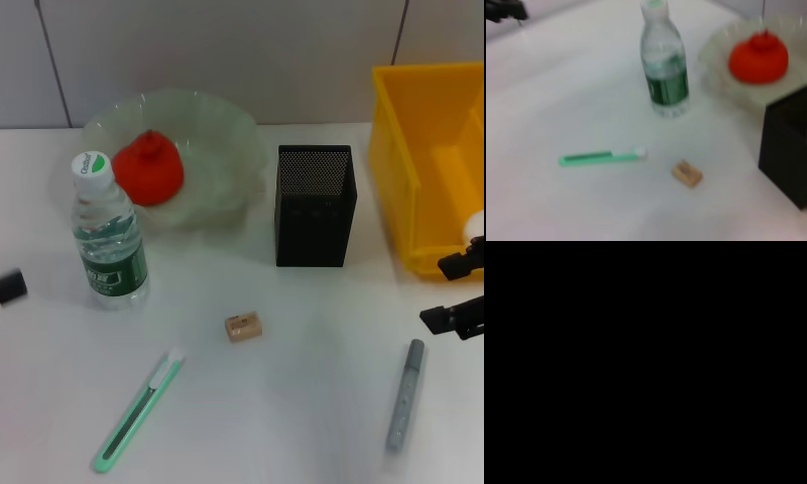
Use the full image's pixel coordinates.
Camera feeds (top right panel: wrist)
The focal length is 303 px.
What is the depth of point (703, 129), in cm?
43.4
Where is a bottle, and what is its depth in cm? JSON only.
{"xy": [665, 70], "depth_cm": 39.6}
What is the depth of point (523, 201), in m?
0.402
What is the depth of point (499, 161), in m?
0.461
